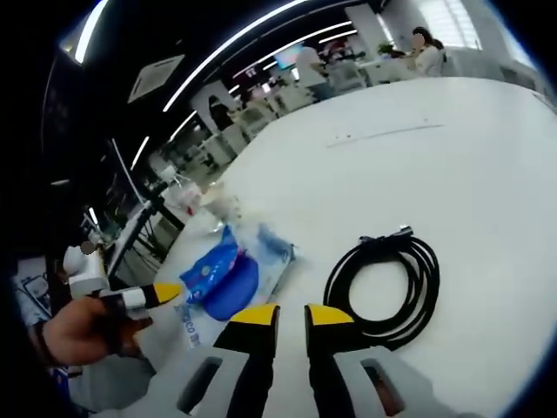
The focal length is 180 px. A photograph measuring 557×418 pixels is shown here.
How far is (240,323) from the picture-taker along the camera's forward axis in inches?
2.96

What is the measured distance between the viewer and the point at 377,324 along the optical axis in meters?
0.126

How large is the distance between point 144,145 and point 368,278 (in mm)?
5638

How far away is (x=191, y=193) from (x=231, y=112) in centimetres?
310.2

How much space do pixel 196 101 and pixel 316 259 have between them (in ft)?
17.120

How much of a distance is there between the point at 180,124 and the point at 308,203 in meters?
5.225

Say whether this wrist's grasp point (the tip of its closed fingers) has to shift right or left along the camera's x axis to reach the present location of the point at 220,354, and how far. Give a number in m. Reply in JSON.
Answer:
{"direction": "left", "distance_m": 0.035}

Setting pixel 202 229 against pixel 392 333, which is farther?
pixel 202 229

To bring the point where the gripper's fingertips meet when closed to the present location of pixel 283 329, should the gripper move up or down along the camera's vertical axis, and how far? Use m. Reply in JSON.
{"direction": "down", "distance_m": 0.065}

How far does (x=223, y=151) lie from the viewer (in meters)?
3.491

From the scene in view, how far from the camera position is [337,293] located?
16.1 cm

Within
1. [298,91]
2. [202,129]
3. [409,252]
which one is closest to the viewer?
[409,252]

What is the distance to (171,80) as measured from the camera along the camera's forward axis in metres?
2.641

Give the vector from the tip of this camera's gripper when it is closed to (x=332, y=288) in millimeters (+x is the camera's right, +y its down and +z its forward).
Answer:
(34, 14, 39)

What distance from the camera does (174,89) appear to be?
3.016 metres

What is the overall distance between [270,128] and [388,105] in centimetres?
62.7

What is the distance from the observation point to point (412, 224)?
0.177 m

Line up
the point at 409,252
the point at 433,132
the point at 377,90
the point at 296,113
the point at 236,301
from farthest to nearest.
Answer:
the point at 296,113 > the point at 377,90 > the point at 433,132 > the point at 236,301 > the point at 409,252

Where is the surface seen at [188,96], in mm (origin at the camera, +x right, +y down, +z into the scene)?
(-2571, -3170, 3557)

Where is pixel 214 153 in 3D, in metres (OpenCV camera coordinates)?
(-1.539, -1.356, 3.570)

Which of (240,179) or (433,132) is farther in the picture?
(240,179)

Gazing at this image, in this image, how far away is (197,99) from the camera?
3669mm

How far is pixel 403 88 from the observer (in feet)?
1.615

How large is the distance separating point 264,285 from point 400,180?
0.778 feet

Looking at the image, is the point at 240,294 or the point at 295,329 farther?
the point at 240,294

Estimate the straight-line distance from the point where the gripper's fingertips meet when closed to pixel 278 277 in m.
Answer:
0.084

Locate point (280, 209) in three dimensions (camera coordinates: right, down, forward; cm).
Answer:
(-1.0, -1.4, 32.8)
